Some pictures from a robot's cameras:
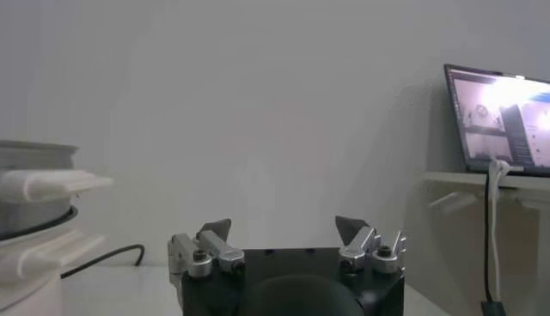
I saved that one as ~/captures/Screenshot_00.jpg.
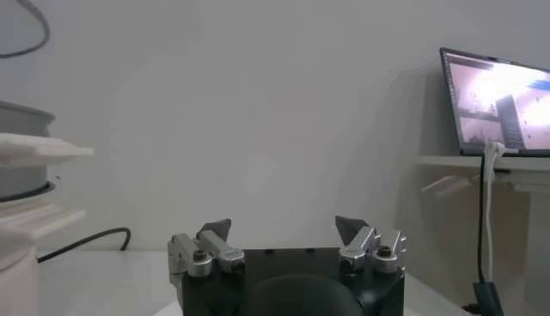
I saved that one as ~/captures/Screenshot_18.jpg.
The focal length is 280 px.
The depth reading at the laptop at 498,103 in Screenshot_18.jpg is 69.3 centimeters.
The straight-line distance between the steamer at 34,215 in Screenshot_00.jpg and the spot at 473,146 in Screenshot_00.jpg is 77.8 centimeters.
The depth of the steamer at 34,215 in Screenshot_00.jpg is 24.6 centimeters.
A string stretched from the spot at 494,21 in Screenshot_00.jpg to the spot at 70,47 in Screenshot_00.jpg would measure 104.4 centimeters.
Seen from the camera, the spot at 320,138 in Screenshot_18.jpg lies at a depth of 64.3 centimeters.
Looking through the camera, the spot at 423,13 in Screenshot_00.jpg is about 72.4 centimeters away.
